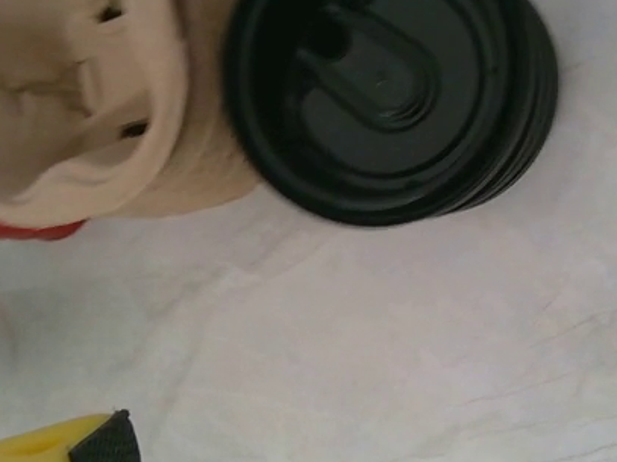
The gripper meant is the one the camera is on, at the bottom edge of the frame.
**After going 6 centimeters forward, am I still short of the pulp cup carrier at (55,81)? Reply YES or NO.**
YES

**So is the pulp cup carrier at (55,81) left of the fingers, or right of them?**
left

